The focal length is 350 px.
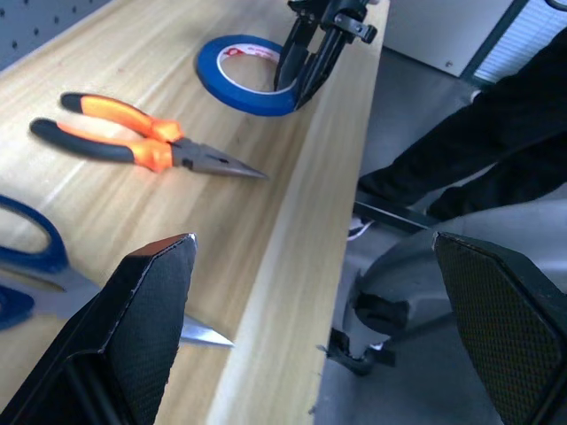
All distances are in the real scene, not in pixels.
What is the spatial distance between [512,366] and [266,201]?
19.9 centimetres

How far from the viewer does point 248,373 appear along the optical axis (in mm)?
186

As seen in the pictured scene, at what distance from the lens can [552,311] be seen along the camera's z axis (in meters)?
0.061

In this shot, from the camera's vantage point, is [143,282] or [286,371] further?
[286,371]

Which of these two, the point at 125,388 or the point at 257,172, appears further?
the point at 257,172

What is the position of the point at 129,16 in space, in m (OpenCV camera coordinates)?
(-0.152, -0.197, 0.342)

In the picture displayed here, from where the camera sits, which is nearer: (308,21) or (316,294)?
(316,294)

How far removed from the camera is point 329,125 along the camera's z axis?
1.065 feet

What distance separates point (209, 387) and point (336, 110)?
267mm

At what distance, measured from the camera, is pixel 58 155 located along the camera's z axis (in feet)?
0.757

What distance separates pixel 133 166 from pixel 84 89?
0.088 metres

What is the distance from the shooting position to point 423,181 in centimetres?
92.8

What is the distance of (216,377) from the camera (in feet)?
0.592

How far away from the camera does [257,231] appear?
0.781 ft

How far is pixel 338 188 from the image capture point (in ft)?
0.926

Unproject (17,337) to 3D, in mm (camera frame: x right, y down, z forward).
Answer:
(-129, 60, 168)

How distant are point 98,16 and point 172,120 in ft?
0.557
